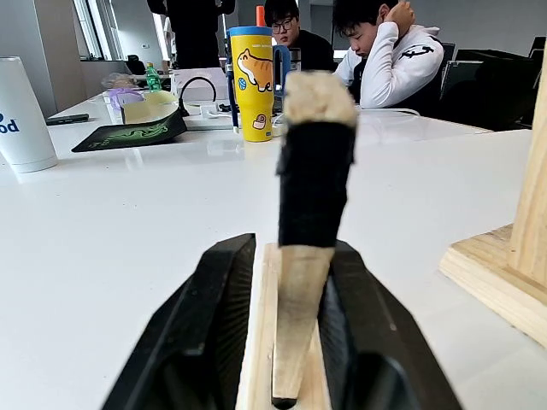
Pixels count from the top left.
Q: Is pixel (463, 353) or pixel (238, 160) the nearer one? Use a full sentence.
A: Of pixel (463, 353) and pixel (238, 160), the one in front from the camera's view is pixel (463, 353).
Q: How far away from the viewer does pixel (307, 293) sit? Use a full sentence.
A: The range from the camera to pixel (307, 293) is 7.1 cm.
Q: Is it pixel (227, 232) or pixel (514, 371) that's closer to the camera? Use a full sentence.
A: Comparing pixel (227, 232) with pixel (514, 371), the nearer to the camera is pixel (514, 371).
Q: what depth is pixel (398, 287) at
Use a full sentence.
A: Pixel (398, 287) lies at roughly 19.4 cm from the camera.
Q: Please report the distance between the lens and pixel (193, 126). Use a full sentence.
A: The range from the camera to pixel (193, 126) is 69.3 cm.
